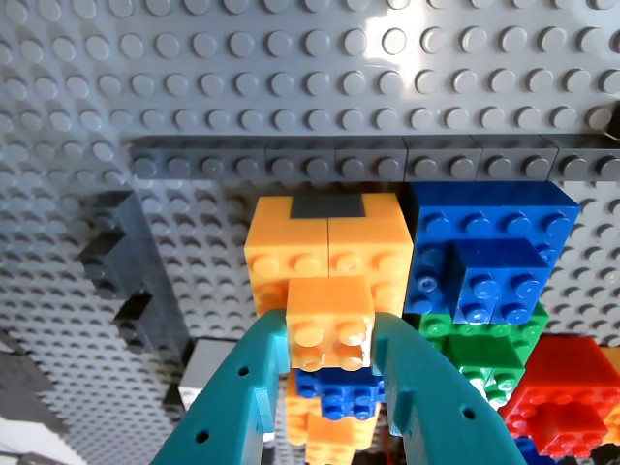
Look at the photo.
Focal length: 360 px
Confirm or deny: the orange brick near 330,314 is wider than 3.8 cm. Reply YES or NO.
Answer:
NO
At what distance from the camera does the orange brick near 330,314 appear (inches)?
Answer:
About 2.7 in
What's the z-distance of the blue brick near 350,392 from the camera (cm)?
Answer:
About 9.9 cm
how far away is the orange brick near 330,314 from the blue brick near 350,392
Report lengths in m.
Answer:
About 0.040 m
